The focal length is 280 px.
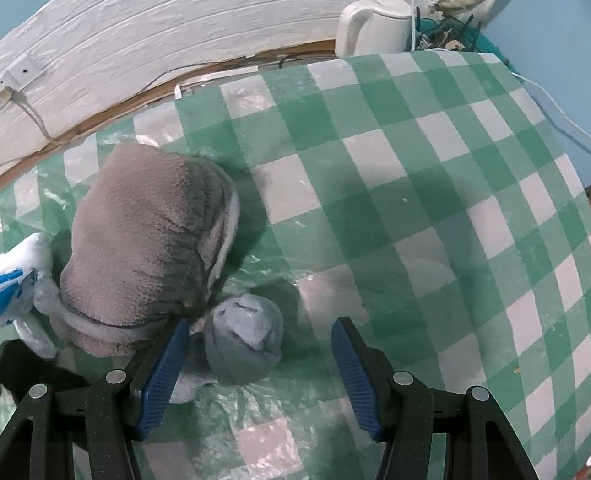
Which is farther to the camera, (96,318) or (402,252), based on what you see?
(402,252)

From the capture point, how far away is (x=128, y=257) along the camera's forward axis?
90mm

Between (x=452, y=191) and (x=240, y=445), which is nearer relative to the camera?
(x=240, y=445)

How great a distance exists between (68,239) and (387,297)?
7.89 inches

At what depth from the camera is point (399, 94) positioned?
0.172m

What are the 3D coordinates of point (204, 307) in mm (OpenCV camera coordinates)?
(-46, 34, 136)

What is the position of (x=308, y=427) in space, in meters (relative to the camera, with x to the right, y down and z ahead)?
(0.010, 0.099, 0.126)

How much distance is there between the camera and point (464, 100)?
17.5 centimetres

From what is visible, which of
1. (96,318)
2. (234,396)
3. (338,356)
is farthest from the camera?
(234,396)

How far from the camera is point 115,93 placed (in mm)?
570

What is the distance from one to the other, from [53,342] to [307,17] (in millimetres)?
801

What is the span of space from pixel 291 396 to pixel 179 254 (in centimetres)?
9.2

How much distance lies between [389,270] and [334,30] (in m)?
0.761

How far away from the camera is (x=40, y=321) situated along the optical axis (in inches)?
4.97

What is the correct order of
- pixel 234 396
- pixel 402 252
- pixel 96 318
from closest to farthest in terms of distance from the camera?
pixel 96 318 → pixel 234 396 → pixel 402 252

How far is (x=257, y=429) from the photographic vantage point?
12.5cm

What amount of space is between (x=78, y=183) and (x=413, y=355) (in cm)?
23.0

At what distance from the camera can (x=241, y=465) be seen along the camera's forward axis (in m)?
0.116

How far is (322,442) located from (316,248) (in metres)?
0.107

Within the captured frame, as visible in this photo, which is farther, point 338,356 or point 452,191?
point 452,191

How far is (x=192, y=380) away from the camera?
111 millimetres

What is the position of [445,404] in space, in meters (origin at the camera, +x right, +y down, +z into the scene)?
(0.049, 0.050, 0.068)

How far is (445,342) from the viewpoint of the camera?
0.457ft
